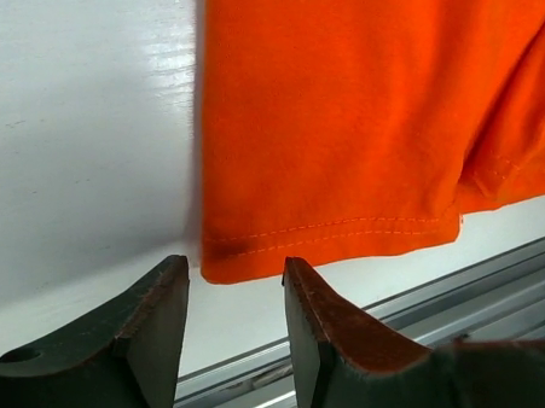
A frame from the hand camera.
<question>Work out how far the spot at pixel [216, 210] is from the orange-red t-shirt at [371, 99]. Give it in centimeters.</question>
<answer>Approximately 6.5 cm.</answer>
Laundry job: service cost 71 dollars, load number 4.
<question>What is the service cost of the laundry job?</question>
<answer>The service cost is 71 dollars.</answer>
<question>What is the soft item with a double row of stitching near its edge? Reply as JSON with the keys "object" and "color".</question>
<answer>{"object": "piece of fabric, likely a garment", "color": "orange-red"}</answer>
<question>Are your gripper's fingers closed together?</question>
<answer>No, they're apart.</answer>
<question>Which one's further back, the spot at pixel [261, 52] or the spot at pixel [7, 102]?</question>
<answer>The spot at pixel [261, 52].</answer>
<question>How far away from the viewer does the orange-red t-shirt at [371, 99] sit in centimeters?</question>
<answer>Depth: 16.4 cm.</answer>
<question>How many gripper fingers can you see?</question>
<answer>Two fingers.</answer>
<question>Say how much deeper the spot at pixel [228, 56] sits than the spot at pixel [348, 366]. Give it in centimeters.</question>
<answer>About 7.3 cm further away.</answer>
